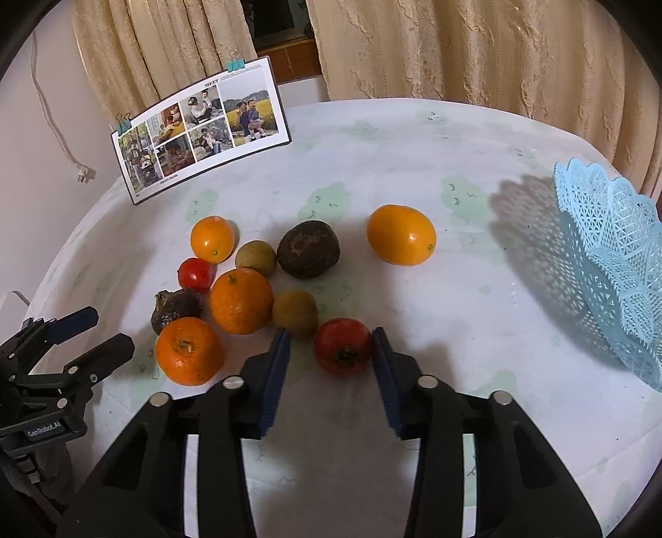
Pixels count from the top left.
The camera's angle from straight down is 41 degrees.
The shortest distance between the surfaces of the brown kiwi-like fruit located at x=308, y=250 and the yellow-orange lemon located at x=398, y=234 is 1.9 cm.
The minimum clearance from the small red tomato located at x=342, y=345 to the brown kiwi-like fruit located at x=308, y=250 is 4.2 cm.
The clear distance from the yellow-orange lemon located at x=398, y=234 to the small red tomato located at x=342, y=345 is 4.9 cm.
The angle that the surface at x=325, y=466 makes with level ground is 0 degrees.
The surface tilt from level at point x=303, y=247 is 15 degrees.
